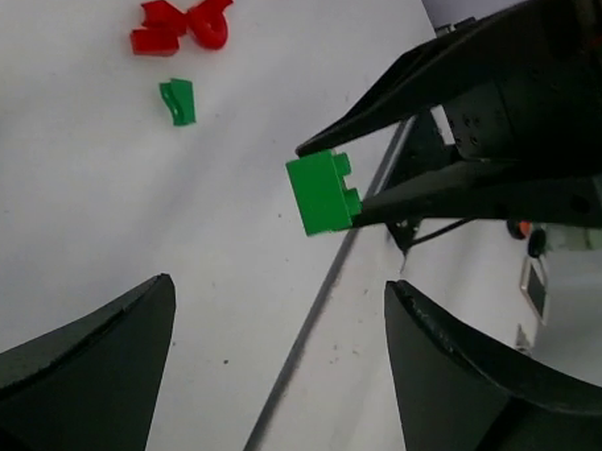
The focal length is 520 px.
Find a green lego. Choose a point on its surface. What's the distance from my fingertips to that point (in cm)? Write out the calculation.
Where the fingertips would meet: pixel (277, 287), depth ~ 14.9 cm
Green lego: pixel (328, 203), depth ~ 21.0 cm
Forward = object depth - fingertip depth = 21.0 - 14.9 = 6.1 cm
Right of the fingertips ~ 1.8 cm
Down from the fingertips ~ -2.7 cm
Total distance = sqrt(forward**2 + right**2 + down**2) = sqrt(6.1**2 + 1.8**2 + (-2.7)**2) = 6.9 cm
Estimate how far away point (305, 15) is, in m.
0.52
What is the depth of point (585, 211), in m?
0.18
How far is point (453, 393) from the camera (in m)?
0.09
